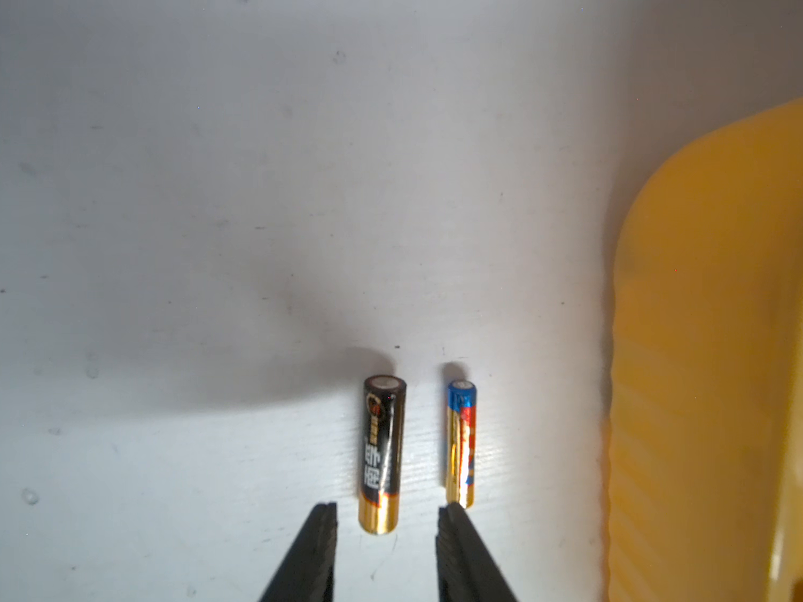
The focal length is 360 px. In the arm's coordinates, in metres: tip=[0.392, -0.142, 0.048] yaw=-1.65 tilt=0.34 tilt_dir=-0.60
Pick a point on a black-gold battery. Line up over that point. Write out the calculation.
Black-gold battery: at (382, 388)
Spot straight below the gripper: (379, 469)
Offset right in the picture ~ 0.001 m
Offset up in the picture ~ 0.025 m
Picture right, in the arm's axes = (cos(yaw), sin(yaw)) = (cos(-1.65), sin(-1.65)) = (-0.079, -0.997)
Picture up, in the arm's axes = (-sin(yaw), cos(yaw)) = (0.997, -0.079)
Move = offset right * picture right + offset up * picture up = 0.001 * (-0.079, -0.997) + 0.025 * (0.997, -0.079) = (0.025, -0.003) m
Target = tip + move = (0.392, -0.142) + (0.025, -0.003) = (0.417, -0.145) m
Distance to move = sqrt(0.025**2 + (-0.003)**2) = 0.025 m
Lined up already (within 0.02 m)? 0.025 >= 0.02, so no
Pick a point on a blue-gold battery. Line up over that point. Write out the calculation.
Blue-gold battery: at (460, 388)
Spot straight below the gripper: (379, 469)
Offset right in the picture ~ 0.028 m
Offset up in the picture ~ 0.022 m
Picture right, in the arm's axes = (cos(yaw), sin(yaw)) = (cos(-1.65), sin(-1.65)) = (-0.079, -0.997)
Picture up, in the arm's axes = (-sin(yaw), cos(yaw)) = (0.997, -0.079)
Move = offset right * picture right + offset up * picture up = 0.028 * (-0.079, -0.997) + 0.022 * (0.997, -0.079) = (0.020, -0.030) m
Target = tip + move = (0.392, -0.142) + (0.020, -0.030) = (0.412, -0.172) m
Distance to move = sqrt(0.020**2 + (-0.030)**2) = 0.036 m
Lined up already (within 0.02 m)? 0.036 >= 0.02, so no
